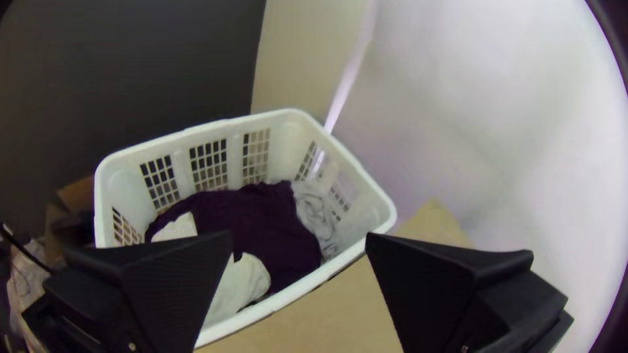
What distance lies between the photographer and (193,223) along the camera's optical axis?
20.18 inches

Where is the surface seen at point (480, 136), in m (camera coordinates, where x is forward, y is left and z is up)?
(0.397, -0.430, 0.104)

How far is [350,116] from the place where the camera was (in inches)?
27.75

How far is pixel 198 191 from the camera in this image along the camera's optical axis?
0.589m

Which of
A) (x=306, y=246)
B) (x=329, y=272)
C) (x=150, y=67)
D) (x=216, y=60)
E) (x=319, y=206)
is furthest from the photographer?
(x=216, y=60)

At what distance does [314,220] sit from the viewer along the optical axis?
56.0 cm

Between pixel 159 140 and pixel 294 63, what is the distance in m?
0.610

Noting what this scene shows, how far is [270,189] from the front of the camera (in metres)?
0.600

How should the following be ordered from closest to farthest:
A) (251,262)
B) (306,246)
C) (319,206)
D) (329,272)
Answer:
(329,272)
(251,262)
(306,246)
(319,206)

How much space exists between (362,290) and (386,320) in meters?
0.066

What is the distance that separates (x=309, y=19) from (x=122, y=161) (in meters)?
0.735

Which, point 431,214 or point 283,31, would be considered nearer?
point 431,214

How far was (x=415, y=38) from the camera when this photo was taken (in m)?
0.426

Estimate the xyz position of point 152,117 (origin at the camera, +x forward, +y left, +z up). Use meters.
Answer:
(0.863, 0.676, 0.296)

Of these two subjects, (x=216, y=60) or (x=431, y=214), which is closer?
(x=431, y=214)

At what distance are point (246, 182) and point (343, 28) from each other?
22.54 inches

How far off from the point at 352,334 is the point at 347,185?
1.159 feet

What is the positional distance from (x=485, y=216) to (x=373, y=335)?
0.446 m

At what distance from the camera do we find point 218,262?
0.089 m

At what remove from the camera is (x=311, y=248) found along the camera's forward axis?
1.666ft

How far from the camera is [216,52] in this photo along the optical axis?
84.4 centimetres

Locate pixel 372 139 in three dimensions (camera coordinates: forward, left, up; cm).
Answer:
(67.0, -23.2, 12.9)

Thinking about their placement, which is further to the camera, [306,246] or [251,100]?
[251,100]
